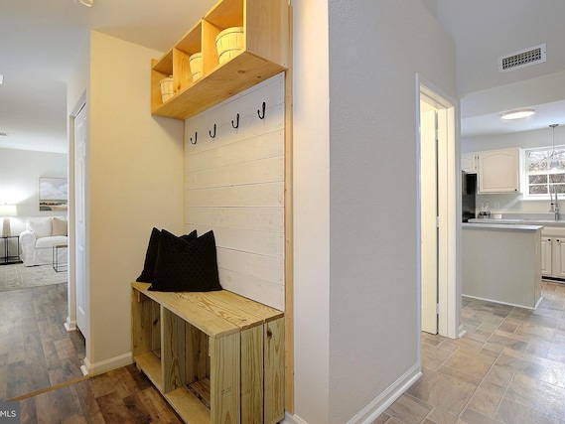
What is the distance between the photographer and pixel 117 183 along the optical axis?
6.69 ft

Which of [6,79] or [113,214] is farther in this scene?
[6,79]

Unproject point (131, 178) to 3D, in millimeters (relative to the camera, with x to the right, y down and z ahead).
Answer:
(-1103, -246, 2106)

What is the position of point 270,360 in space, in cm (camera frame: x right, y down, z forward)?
(-6, 75, 149)

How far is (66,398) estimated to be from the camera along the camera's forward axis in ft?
5.64

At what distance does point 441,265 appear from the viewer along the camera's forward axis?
256 cm

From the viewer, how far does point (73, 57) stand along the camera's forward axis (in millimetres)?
2289

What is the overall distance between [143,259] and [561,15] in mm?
3642

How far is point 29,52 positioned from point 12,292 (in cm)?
324

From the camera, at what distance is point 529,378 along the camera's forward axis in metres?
2.01

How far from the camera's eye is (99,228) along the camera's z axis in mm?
1961

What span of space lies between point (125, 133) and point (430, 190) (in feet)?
8.13

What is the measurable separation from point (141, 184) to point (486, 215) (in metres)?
5.78

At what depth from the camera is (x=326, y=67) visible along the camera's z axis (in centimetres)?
136

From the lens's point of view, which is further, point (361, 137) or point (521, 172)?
point (521, 172)

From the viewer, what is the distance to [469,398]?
5.90ft

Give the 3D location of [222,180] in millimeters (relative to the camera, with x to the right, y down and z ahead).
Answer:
(-407, -215, 1985)

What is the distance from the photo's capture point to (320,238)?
54.5 inches

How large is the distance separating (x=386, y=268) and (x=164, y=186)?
5.60 feet

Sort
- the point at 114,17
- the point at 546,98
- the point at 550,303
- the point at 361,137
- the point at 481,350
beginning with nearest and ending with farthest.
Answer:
the point at 361,137
the point at 114,17
the point at 481,350
the point at 546,98
the point at 550,303

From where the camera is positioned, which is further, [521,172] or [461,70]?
[521,172]

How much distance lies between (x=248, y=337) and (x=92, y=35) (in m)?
2.18

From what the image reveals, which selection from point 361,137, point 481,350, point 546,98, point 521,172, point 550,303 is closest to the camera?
point 361,137
